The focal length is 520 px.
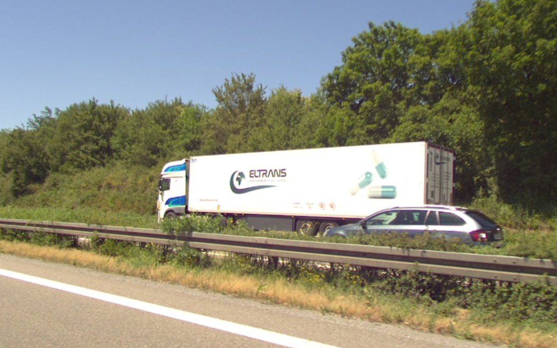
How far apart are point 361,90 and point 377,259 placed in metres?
30.8

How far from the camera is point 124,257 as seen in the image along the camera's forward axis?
1145 cm

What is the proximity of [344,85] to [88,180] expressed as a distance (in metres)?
33.8

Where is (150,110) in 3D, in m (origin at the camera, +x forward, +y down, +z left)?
(59.16, -7.04, 14.64)

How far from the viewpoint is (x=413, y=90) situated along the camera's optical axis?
35.3m

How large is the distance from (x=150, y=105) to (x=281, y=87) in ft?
49.7

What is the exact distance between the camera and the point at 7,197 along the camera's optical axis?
223ft

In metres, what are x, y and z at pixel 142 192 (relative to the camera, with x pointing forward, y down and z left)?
(49.29, 1.72, 12.94)

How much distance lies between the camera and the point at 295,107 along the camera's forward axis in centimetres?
4259

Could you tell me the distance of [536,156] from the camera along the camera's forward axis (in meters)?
27.4

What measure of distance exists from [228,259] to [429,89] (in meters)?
26.6

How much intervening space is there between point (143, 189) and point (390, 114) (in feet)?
82.8

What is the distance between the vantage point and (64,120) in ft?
225

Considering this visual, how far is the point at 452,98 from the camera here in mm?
34417

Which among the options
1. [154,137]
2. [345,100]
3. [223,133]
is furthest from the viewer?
[154,137]

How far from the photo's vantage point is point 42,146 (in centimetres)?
6710

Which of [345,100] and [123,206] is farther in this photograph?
[123,206]

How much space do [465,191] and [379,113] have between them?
22396mm

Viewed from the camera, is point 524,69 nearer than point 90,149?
Yes

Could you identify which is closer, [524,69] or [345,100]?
[524,69]

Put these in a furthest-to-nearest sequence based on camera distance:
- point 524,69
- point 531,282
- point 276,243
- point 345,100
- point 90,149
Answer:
point 90,149 > point 345,100 > point 524,69 > point 276,243 > point 531,282

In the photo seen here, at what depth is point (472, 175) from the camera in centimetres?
1832

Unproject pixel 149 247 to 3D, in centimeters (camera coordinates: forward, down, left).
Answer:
(1137, 158, 285)
